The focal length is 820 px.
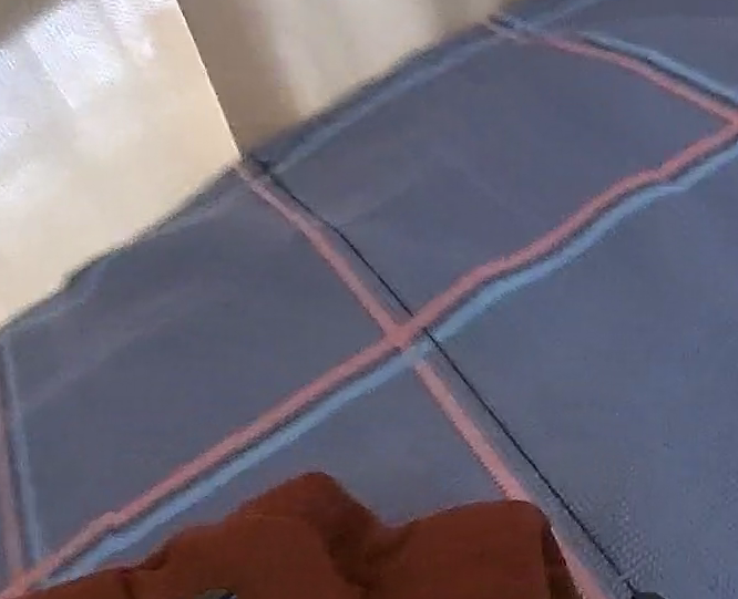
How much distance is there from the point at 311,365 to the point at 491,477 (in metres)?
0.08

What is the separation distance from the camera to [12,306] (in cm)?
40.0

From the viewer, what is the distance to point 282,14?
0.37 m

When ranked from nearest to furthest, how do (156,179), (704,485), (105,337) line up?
(704,485)
(105,337)
(156,179)

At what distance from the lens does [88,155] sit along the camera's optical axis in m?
0.38

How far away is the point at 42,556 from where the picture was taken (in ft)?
0.81

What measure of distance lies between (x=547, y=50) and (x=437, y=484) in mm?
220

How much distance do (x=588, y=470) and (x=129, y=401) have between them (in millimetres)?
169

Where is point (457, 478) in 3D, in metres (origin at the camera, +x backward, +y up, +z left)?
(-0.201, -0.045, -0.022)

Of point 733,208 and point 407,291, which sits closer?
point 733,208

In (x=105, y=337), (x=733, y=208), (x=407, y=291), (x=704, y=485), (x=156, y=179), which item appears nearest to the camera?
(x=704, y=485)

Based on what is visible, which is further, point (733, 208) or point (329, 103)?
point (329, 103)

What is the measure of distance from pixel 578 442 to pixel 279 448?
88mm

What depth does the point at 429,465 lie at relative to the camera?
208mm

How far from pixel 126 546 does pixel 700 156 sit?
22.2 centimetres

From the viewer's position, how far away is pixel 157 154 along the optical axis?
397 mm

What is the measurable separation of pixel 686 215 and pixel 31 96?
292 millimetres

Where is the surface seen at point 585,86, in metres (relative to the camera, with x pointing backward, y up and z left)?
(-0.311, 0.086, -0.084)

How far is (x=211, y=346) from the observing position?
0.29m

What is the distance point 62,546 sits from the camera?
0.24 m

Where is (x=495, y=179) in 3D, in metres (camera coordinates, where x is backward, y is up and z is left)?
(-0.287, 0.043, -0.044)

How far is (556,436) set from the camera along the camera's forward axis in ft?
0.65

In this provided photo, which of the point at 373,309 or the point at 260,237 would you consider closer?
the point at 373,309
